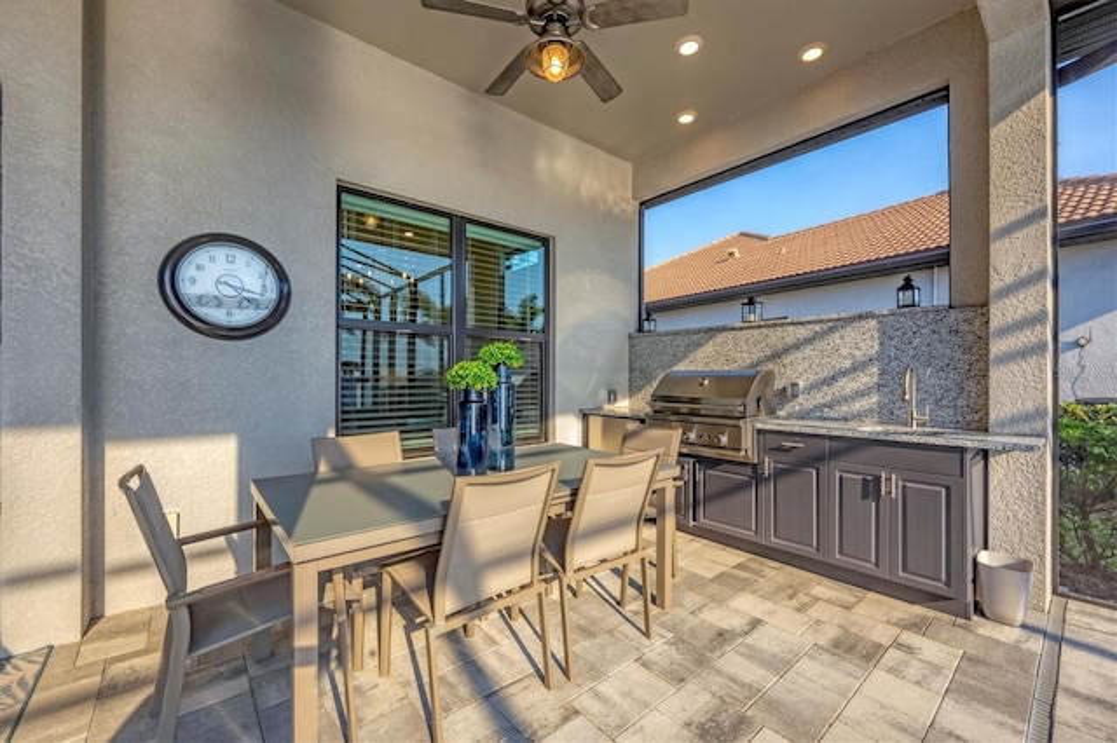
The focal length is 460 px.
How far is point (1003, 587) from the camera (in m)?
2.18
